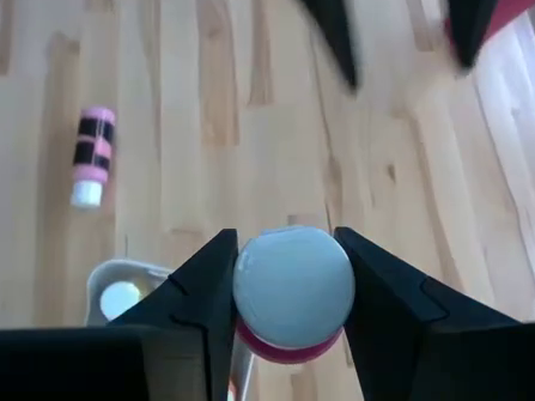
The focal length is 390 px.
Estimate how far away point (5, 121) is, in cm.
40.8
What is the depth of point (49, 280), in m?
0.37
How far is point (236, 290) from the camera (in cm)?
8.5
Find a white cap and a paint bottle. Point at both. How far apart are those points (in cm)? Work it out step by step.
White cap: pixel (295, 273), depth ≈ 8.5 cm
Paint bottle: pixel (92, 157), depth ≈ 37.6 cm
Gap across the image ≈ 17.2 cm
Depth gap = 37.6 − 8.5 = 29.1 cm
Distance = √(gap across the image² + depth gap²) = √(17.2² + 29.1²) = 33.8 cm
